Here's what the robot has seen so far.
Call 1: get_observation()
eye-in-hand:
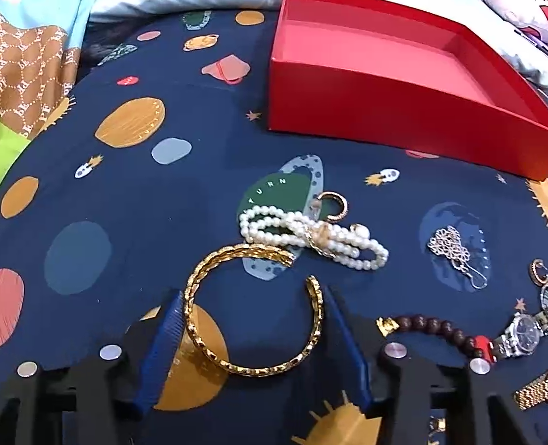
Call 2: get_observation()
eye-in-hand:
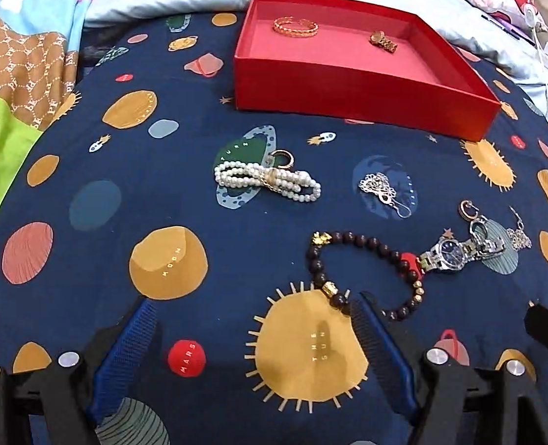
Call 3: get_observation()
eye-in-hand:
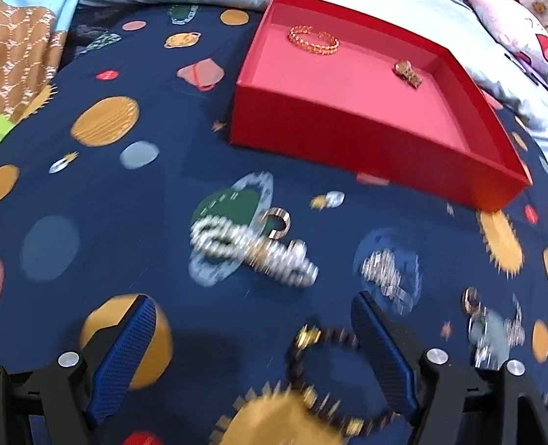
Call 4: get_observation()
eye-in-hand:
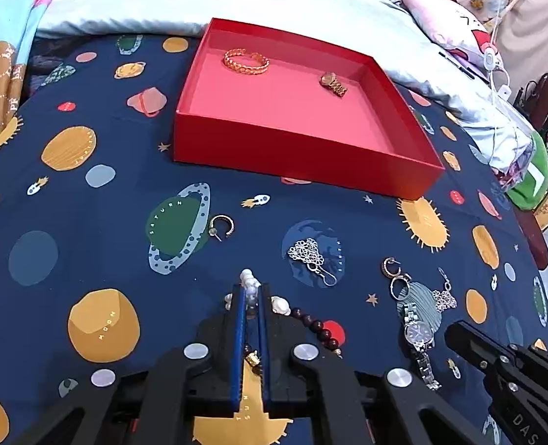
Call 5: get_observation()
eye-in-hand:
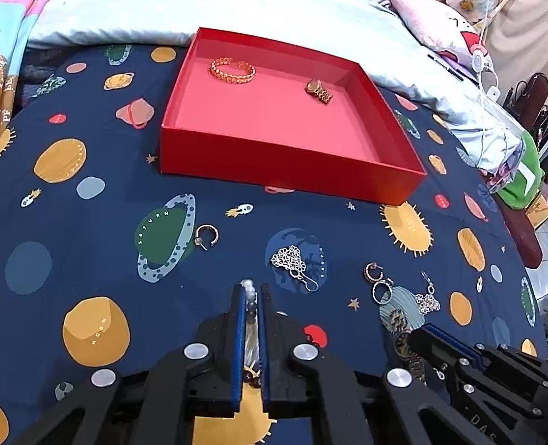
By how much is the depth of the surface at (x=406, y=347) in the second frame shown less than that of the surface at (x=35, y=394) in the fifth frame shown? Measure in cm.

3.7

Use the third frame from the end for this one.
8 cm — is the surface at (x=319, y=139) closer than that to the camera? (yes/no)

no

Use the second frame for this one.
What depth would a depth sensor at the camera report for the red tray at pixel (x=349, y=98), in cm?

22.0

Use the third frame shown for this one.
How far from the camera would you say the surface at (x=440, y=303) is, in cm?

17.1

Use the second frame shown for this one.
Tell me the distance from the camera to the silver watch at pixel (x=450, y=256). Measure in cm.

17.3

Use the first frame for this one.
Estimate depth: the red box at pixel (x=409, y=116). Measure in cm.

16.0

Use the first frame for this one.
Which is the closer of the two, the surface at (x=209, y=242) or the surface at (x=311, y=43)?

surface at (x=209, y=242)

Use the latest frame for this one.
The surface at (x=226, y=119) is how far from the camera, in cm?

30.3

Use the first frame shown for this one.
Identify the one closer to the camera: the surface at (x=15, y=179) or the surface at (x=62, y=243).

surface at (x=62, y=243)

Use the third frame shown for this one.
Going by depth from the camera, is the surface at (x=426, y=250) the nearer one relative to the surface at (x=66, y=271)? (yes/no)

no

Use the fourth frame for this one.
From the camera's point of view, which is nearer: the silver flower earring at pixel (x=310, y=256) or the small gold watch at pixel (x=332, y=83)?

silver flower earring

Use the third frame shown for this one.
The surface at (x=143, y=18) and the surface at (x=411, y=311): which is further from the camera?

surface at (x=143, y=18)

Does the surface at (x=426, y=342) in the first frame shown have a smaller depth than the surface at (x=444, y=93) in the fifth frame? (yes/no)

yes

